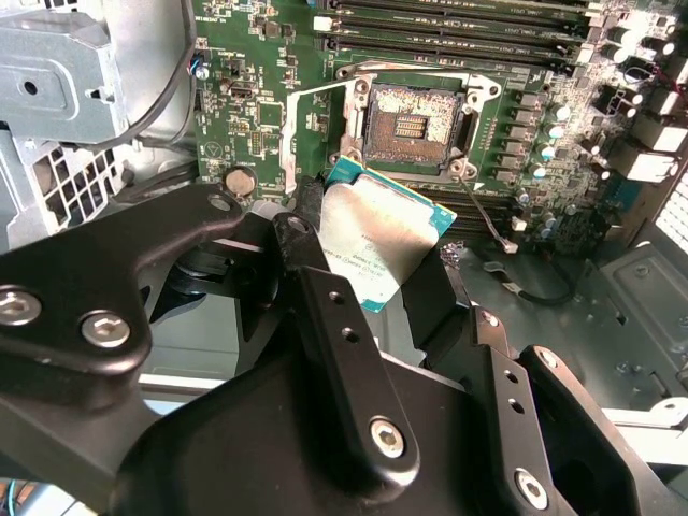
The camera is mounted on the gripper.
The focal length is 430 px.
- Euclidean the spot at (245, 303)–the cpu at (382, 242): 2.0 inches
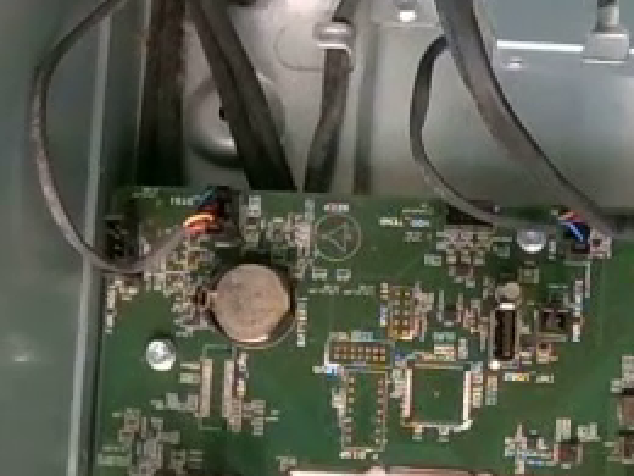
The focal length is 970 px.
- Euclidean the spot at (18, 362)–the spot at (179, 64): 4.0 inches
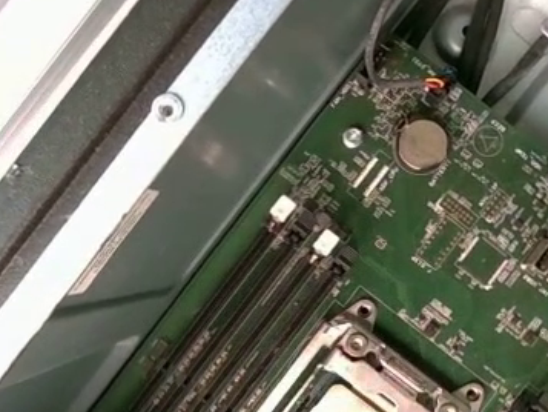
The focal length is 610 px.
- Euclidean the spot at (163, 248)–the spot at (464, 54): 6.0 inches
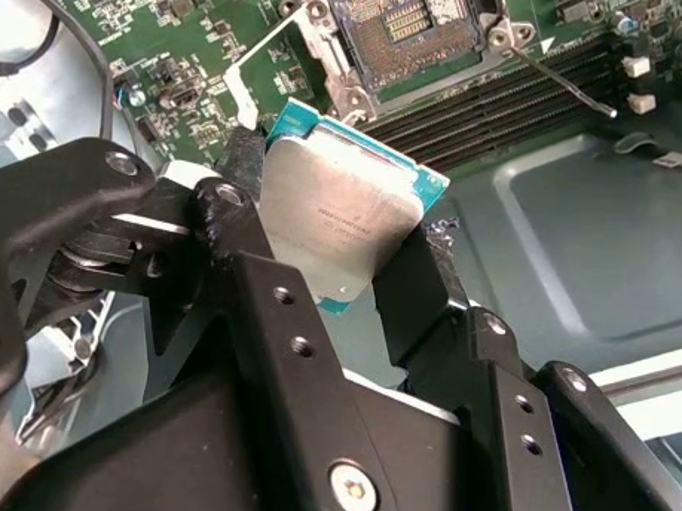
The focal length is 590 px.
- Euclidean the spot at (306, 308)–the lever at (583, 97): 10.1 inches
